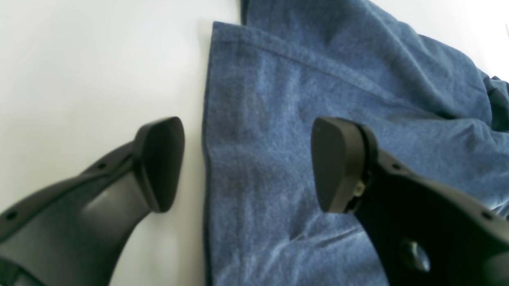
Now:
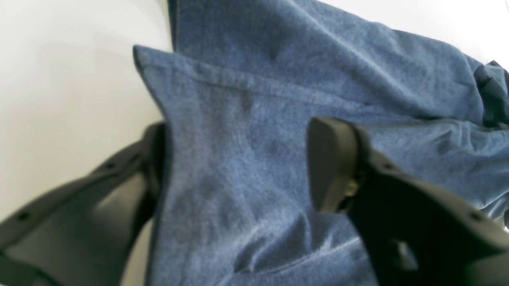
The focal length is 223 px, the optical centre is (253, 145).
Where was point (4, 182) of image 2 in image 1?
[85, 123]
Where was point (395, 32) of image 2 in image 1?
[420, 36]
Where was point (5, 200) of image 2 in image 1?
[85, 140]
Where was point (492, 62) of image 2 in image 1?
[494, 77]
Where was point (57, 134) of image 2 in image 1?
[137, 84]
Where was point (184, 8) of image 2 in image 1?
out of view
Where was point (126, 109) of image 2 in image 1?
[198, 69]
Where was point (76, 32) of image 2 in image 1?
out of view
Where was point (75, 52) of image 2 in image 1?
[158, 10]
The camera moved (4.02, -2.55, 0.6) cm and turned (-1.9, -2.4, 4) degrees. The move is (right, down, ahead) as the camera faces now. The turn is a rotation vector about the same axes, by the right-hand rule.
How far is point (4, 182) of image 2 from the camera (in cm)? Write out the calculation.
In image 1: (85, 123)
Lens distortion: too large to triangulate
Depth ≈ 10.0 cm
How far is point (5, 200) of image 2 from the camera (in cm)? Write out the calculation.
In image 1: (85, 140)
Lens distortion: too large to triangulate
Depth ≈ 10.0 cm
